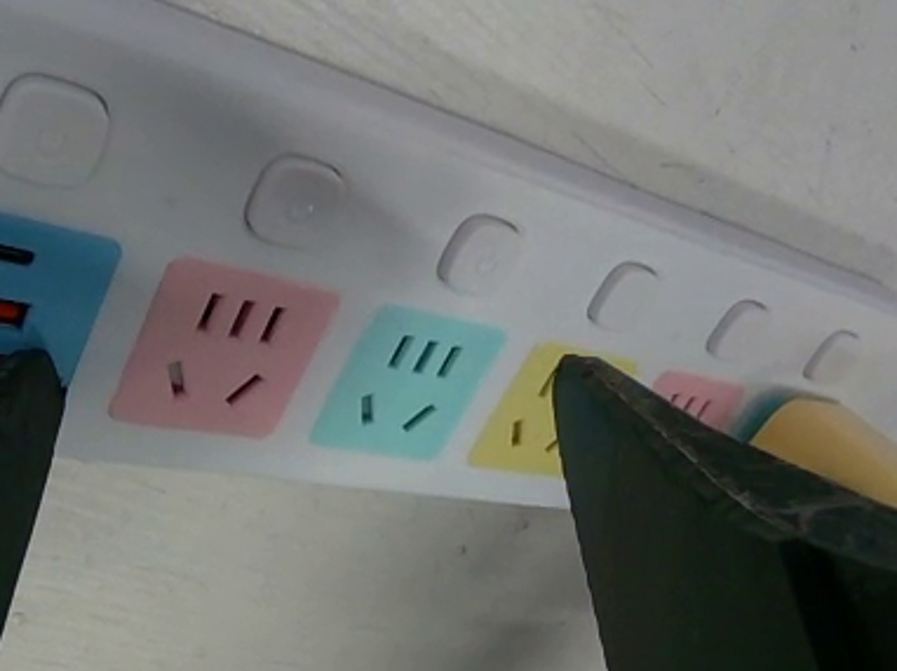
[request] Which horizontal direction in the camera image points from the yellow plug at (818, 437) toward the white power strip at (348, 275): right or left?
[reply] left
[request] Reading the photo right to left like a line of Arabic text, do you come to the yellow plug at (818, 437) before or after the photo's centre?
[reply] before
